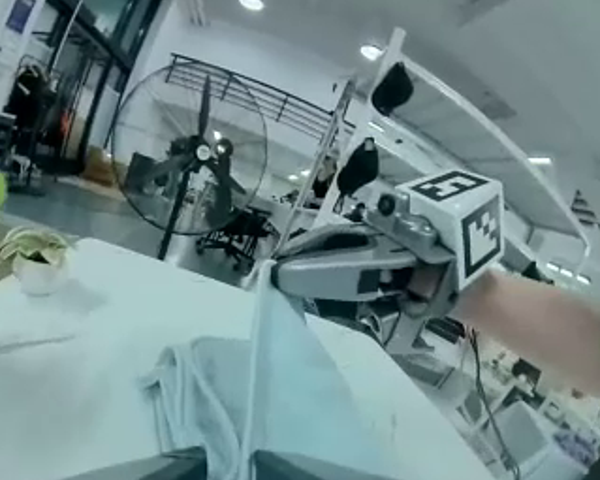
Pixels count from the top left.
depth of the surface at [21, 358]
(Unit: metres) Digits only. 0.140
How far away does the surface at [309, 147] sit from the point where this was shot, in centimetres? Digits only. 690.0
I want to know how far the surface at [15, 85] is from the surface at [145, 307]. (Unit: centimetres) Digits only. 387.8
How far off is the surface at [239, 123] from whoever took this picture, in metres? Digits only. 1.376
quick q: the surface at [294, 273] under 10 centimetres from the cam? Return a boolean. false
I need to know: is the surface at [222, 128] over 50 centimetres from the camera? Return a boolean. true
